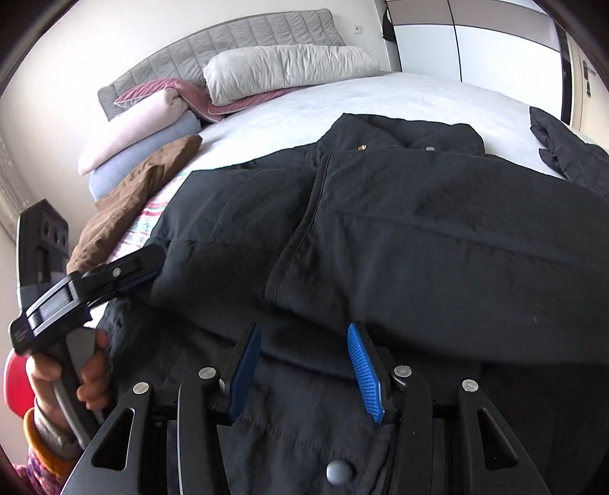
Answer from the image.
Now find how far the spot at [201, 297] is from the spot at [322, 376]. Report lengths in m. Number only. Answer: 0.111
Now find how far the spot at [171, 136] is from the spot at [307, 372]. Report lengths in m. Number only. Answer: 1.119
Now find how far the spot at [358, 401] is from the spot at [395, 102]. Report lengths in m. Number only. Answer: 0.685
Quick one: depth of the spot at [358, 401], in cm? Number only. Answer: 10.8
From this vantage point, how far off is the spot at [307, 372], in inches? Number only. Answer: 5.0
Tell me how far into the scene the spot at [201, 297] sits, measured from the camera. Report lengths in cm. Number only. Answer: 17.2
